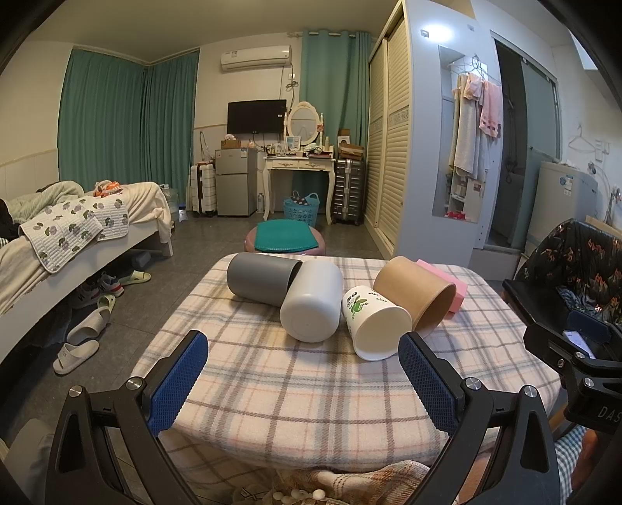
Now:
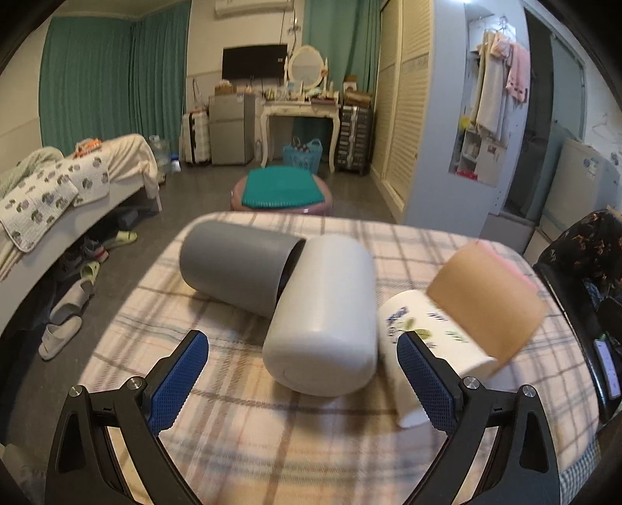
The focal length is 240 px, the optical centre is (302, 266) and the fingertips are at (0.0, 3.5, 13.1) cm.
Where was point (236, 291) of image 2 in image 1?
[263, 290]
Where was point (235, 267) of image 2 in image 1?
[263, 277]
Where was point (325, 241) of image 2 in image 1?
[312, 264]
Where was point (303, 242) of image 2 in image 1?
[301, 263]
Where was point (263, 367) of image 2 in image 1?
[278, 331]
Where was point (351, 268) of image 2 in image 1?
[325, 274]
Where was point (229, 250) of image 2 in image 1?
[259, 269]
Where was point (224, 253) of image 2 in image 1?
[256, 270]
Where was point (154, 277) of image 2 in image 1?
[201, 290]
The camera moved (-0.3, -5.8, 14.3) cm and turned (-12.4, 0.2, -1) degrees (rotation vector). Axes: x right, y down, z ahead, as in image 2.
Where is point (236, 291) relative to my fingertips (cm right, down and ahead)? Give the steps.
In image 1: (263, 290)
Lens distortion: small
Corrected for the turn = (263, 290) rotated by (12.4, -0.2, 1) degrees = (262, 237)
Parallax in y = 237 - 291 = -54 px
Pixels from centre = 237 - 266 = -29 px
Depth = (focal length * move down - pixels from centre * move ahead) / parallax = (240 * (-5.8) - (-29) * 14.3) / (-54) = (-1392 - (-414.7)) / (-54) = -977.3 / (-54) = 18.1 cm
Right of the camera ~ -5.2 cm
Down from the camera ~ 2.0 cm
Offset = (right, down, depth) - fingertips = (-5.2, 2.0, 18.1) - (0.0, 3.5, 13.1) = (-5.2, -1.5, 5.0) cm
Between the fingers? no
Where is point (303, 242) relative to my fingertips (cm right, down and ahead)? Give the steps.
In image 1: (301, 263)
Lens distortion: small
Corrected for the turn = (301, 263) rotated by (12.4, -0.2, 1) degrees = (301, 210)
Parallax in y = 210 - 242 = -32 px
Pixels from centre = 210 - 266 = -56 px
Depth = (focal length * move down - pixels from centre * move ahead) / parallax = (240 * (-5.8) - (-56) * 14.3) / (-32) = (-1392 - (-800.8)) / (-32) = -591.2 / (-32) = 18.5 cm
Right of the camera = (x - centre x) * depth / focal length = (303 - 302) * 18.5 / 240 = 0.1 cm
Down from the camera = (y - centre y) * depth / focal length = (242 - 266) * 18.5 / 240 = -1.9 cm
Offset = (right, down, depth) - fingertips = (0.1, -1.9, 18.5) - (0.0, 3.5, 13.1) = (0.1, -5.4, 5.4) cm
Between the fingers? no
